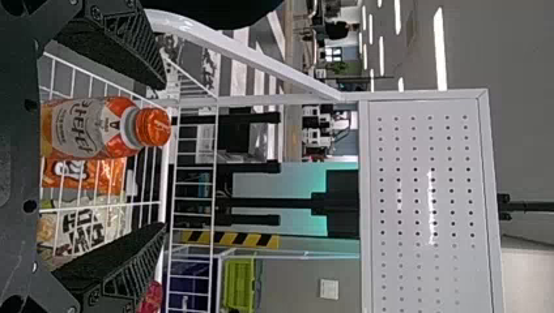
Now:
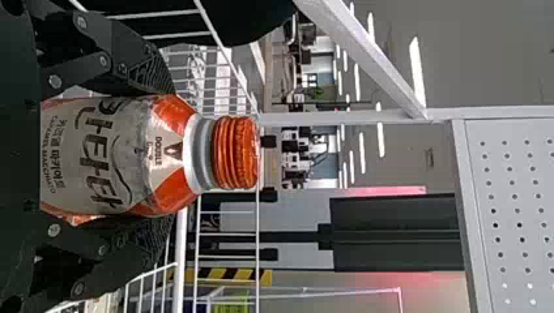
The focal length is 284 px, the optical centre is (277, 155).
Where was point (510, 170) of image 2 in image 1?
[397, 139]
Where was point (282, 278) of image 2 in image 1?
[287, 243]
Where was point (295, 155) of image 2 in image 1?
[316, 131]
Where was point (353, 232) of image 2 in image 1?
[343, 201]
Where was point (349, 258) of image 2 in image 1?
[340, 224]
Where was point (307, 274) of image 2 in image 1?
[311, 240]
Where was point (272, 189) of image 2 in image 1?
[275, 162]
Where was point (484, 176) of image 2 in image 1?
[377, 144]
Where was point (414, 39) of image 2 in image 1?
[439, 10]
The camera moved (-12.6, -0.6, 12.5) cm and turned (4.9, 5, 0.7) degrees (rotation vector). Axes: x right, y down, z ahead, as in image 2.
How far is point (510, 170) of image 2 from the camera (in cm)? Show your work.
Same point in image 1: (397, 139)
Lens distortion: small
Without the rotation = (397, 139) rotated by (-4.9, -5, -0.7) degrees = (369, 162)
Disparity in x = 369 - 510 = -141 px
Pixels from centre = 369 - 277 = 92 px
Depth = (focal length * move right - pixels from centre * move ahead) / disparity = (284 * (-12.6) - 92 * 12.5) / (-141) = (-3578.4 - 1150) / (-141) = -4728.4 / (-141) = 33.5 cm
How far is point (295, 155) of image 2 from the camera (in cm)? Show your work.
Same point in image 1: (316, 131)
Lens distortion: small
Without the rotation = (316, 131) rotated by (-4.9, -5, -0.7) degrees = (291, 155)
Disparity in x = 291 - 295 = -4 px, too small to triangulate
Depth ≈ 698.8 cm
